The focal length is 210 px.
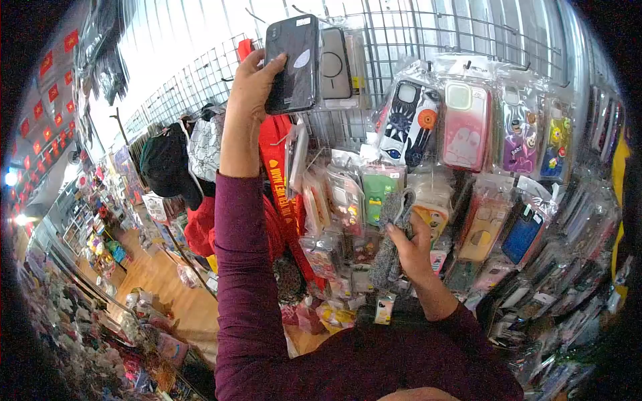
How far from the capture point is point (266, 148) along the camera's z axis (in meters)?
0.532

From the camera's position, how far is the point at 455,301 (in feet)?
0.945

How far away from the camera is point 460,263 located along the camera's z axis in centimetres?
47.6

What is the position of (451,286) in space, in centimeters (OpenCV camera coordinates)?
(42.4, 27.4, 54.6)

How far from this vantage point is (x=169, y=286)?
6.468 feet

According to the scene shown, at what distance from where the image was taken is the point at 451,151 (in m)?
0.299

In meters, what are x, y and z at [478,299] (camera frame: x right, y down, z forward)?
(0.586, 0.364, 0.553)

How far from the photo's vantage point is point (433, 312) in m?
0.292

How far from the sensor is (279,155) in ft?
1.794

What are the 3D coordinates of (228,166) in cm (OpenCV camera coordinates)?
(-11.7, -4.6, 23.1)

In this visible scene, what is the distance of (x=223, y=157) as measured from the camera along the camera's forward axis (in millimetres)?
228

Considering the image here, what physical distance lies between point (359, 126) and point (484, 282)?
0.615 metres

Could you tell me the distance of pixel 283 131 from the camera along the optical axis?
506 millimetres

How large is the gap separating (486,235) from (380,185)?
27.0 cm

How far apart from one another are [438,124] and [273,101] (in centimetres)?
26.3
